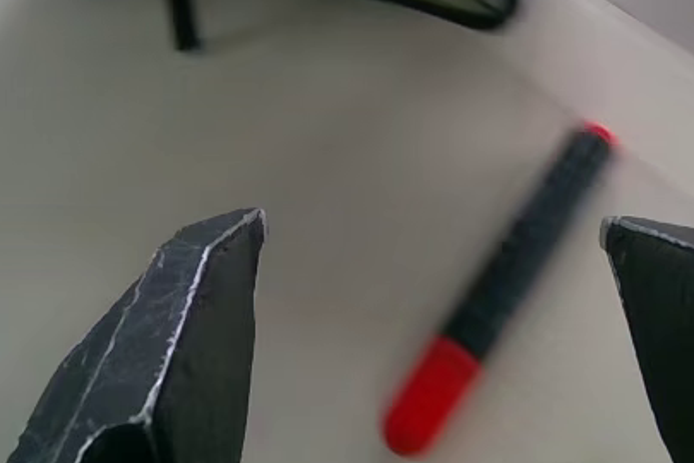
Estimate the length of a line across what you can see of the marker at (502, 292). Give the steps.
Real size ≈ 1.5 cm
Opposite edges: (477, 275), (520, 304)
Size in pixels = √((520 − 477)² + (304 − 275)²) = 52 px
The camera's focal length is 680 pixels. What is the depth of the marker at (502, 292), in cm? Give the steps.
Distance = focal length × real size / size in pixels = 680 × 1.5 / 52 = 19.6 cm
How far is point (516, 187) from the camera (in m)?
0.220
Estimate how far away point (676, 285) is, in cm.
8.2
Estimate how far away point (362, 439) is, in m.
0.181
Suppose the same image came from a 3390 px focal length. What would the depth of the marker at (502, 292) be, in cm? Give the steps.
Distance = focal length × real size / size in pixels = 3390 × 1.5 / 52 = 97.8 cm
